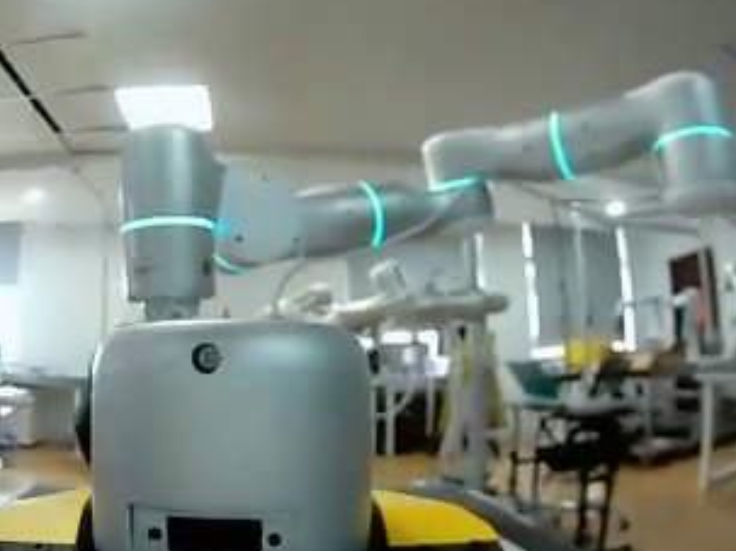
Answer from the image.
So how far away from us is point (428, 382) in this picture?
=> Its depth is about 4.477 meters.
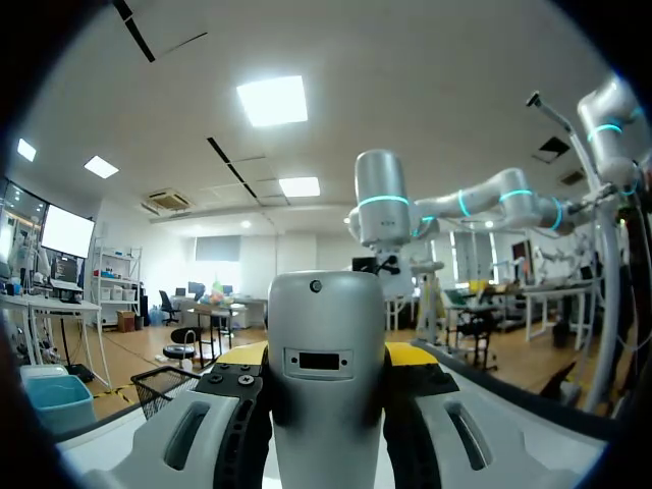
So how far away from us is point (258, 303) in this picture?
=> Its depth is about 4.625 meters.
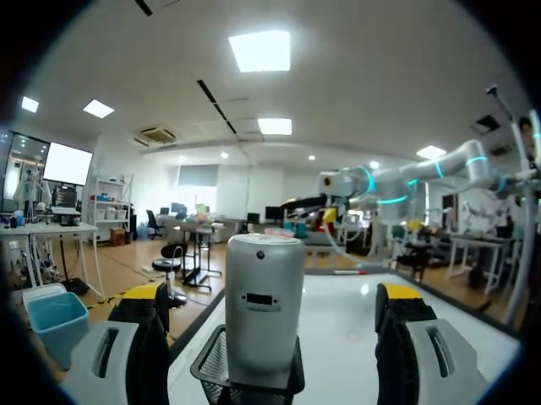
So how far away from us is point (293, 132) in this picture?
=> Its depth is about 3.346 meters.
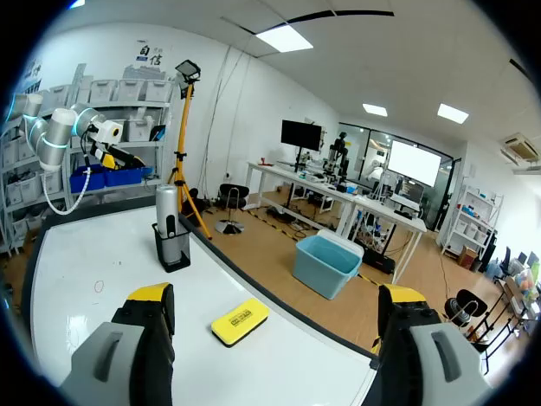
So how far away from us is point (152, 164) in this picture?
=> Its depth is about 1.974 meters.
